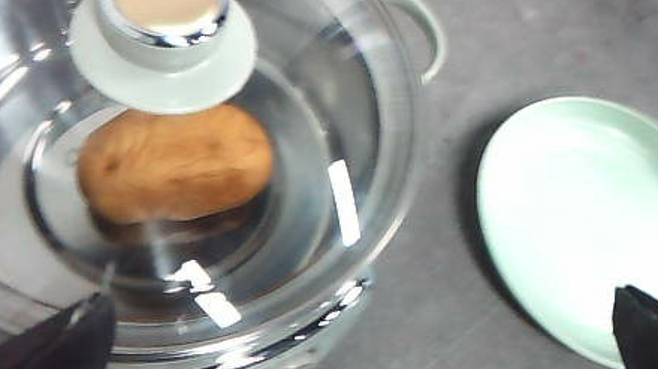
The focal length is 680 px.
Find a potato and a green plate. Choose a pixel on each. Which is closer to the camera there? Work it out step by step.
Potato: at (150, 166), depth ≈ 32.7 cm
Green plate: at (598, 203), depth ≈ 51.0 cm
Comparison: 32.7 < 51.0
Closer: potato
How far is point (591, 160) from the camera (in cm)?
52.8
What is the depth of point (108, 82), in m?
0.26
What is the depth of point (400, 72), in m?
0.35
